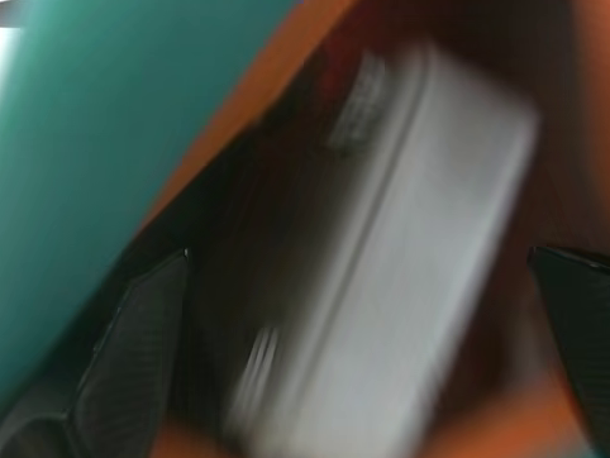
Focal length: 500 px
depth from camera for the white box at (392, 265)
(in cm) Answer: The estimated depth of the white box at (392, 265) from the camera is 9.5 cm.
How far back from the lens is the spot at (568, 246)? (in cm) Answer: The distance from the camera to the spot at (568, 246) is 8.9 cm.
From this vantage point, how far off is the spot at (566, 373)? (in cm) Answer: Along the camera's viewing axis, the spot at (566, 373) is 9.1 cm out.
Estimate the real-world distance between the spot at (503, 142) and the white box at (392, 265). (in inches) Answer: Straight-line distance, the spot at (503, 142) to the white box at (392, 265): 1.2 in.
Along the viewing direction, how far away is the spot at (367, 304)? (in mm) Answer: The z-distance from the camera to the spot at (367, 304) is 95 mm.
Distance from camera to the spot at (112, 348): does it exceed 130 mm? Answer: No
